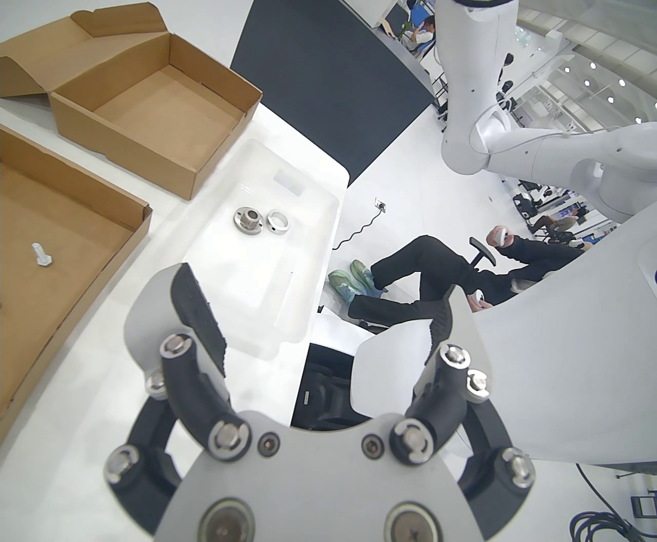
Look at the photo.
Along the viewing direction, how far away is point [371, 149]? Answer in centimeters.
115.0 cm
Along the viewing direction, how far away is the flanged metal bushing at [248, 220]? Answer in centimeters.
43.5 cm
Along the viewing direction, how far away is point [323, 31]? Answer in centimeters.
83.8 cm
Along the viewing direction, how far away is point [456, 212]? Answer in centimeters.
326.6 cm
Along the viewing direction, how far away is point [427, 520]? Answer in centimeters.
4.7 cm
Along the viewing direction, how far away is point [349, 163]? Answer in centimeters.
123.0 cm
